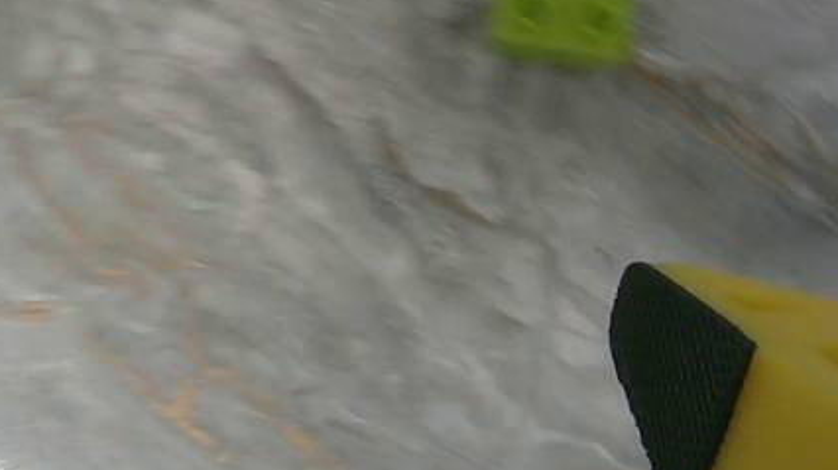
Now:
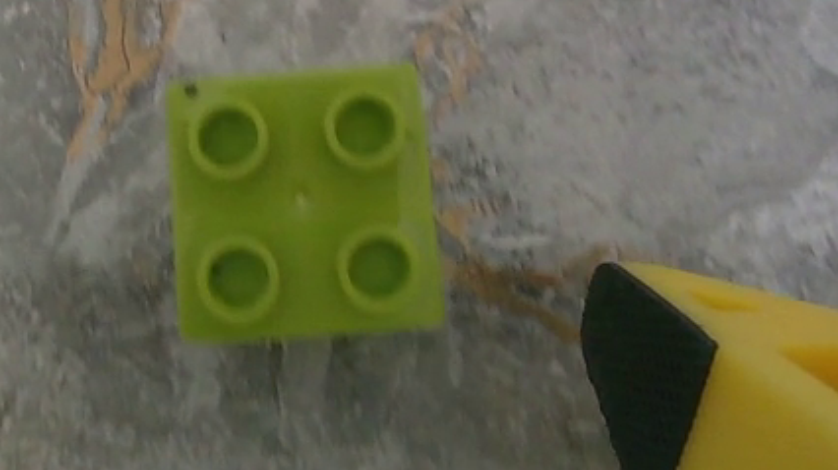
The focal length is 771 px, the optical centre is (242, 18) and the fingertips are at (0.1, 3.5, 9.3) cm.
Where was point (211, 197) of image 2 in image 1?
out of view
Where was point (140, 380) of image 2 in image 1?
[441, 75]
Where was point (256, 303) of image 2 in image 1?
[536, 20]
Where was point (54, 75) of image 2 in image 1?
out of view
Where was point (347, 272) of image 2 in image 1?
[584, 16]
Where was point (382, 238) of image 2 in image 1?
[604, 7]
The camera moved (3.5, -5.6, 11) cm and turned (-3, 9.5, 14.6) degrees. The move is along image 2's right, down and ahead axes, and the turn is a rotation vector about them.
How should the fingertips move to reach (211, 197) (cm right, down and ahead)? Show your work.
Match in image 1: out of view, so can't triangulate
Estimated depth ≈ 9.2 cm
Right of the camera = (x - centre x) · depth / focal length = (211 - 242) · 9.2 / 771 = -0.4 cm
Down from the camera = (y - centre y) · depth / focal length = (197 - 18) · 9.2 / 771 = 2.1 cm
From the fingertips = (right, down, depth) - fingertips = (-0.4, 2.1, 9.2) - (0.1, 3.5, 9.3) = (-0.5, -1.4, -0.1) cm
Would closing now pinch that exact spot? maybe
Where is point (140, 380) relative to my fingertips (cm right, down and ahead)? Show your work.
Match in image 1: (441, 75)
Lens distortion: small
With the camera's turn undone = (441, 75) rotated by (3, -9.5, -14.6) degrees = (313, -1)
Parallax in y = -1 - 380 = -381 px
Pixels from centre = -1 - 18 = -19 px
Depth = (focal length · move down - pixels from centre · move ahead) / parallax = (771 · (-5.6) - (-19) · 11) / (-381) = (-4317.6 - (-209)) / (-381) = -4108.6 / (-381) = 10.8 cm
Right of the camera = (x - centre x) · depth / focal length = (140 - 242) · 10.8 / 771 = -1.4 cm
Down from the camera = (y - centre y) · depth / focal length = (380 - 18) · 10.8 / 771 = 5.1 cm
From the fingertips = (right, down, depth) - fingertips = (-1.4, 5.1, 10.8) - (0.1, 3.5, 9.3) = (-1.5, 1.6, 1.5) cm
Would closing now pinch that exact spot? no
